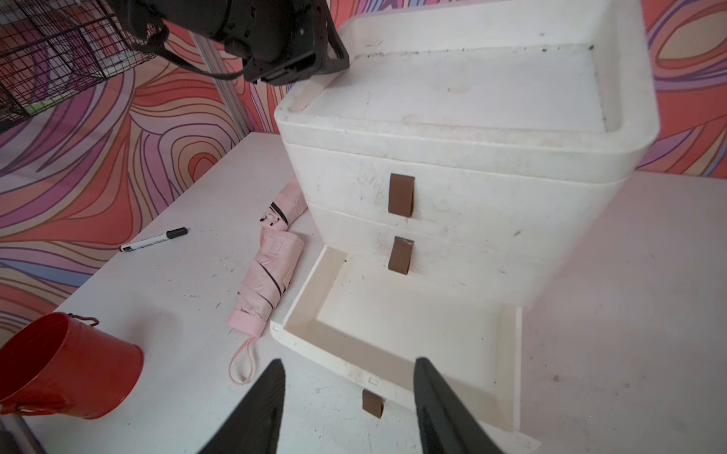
**Question:** What's the range from the camera to the surface at (81, 236)?
**Answer:** The camera is 0.549 meters from the surface at (81, 236).

**Question:** Taking depth into account, what's the distance between the surface at (119, 340) and the surface at (461, 409)?
**Answer:** Estimated: 0.481 meters.

**Question:** distance from camera to the surface at (518, 277)?
**Answer:** About 0.232 meters.

**Question:** From where the camera is, is the surface at (461, 409) the more distant one compared to the surface at (121, 94)? Yes or no?
**Answer:** No

**Question:** Would you say the surface at (164, 160) is behind the surface at (147, 424), depth-wise, from the camera's view? Yes or no?
**Answer:** Yes

**Question:** Give the 3D distance separating the surface at (121, 94) and the surface at (81, 236).
**Answer:** Around 0.304 meters, point to point.

